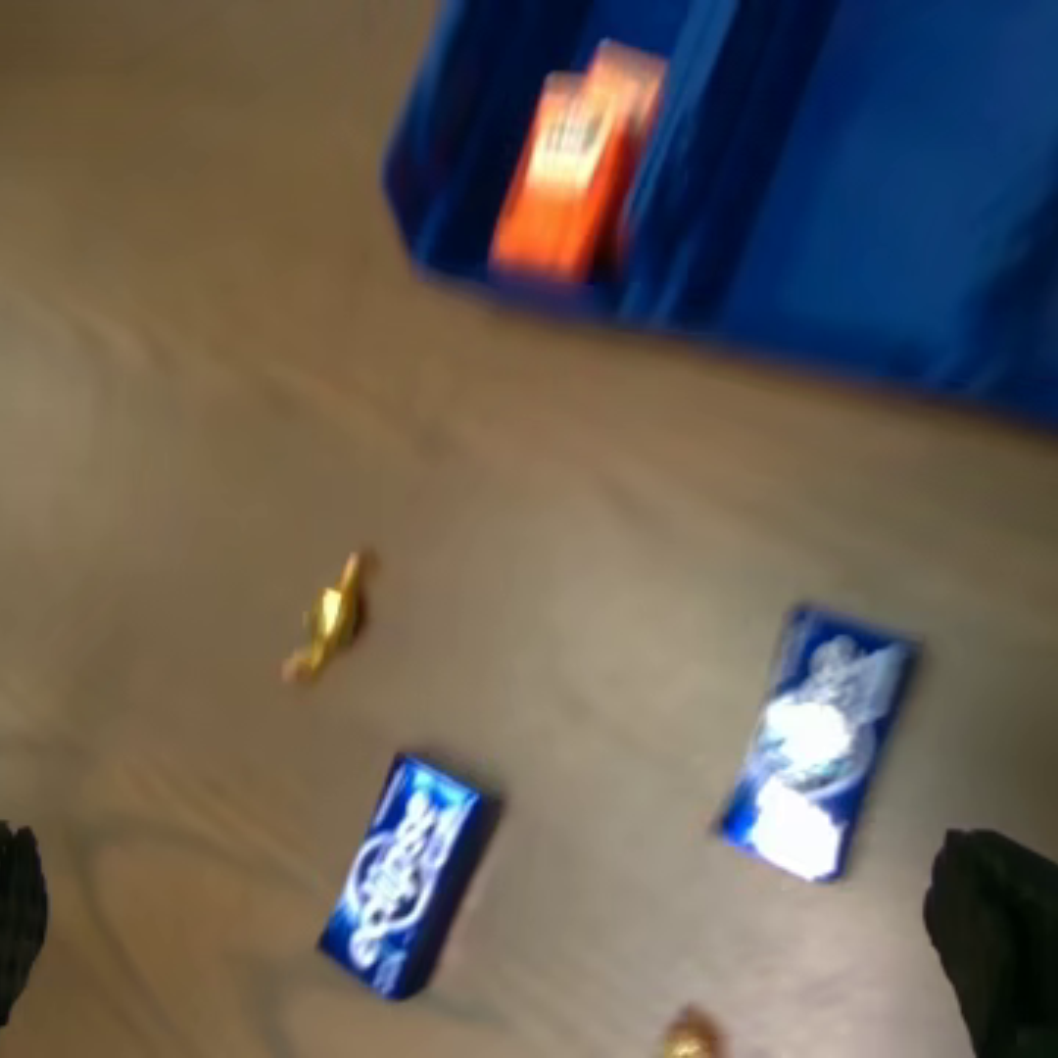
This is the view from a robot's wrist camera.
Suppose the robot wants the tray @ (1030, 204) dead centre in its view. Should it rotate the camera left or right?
right
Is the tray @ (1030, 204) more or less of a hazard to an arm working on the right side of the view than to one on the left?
more
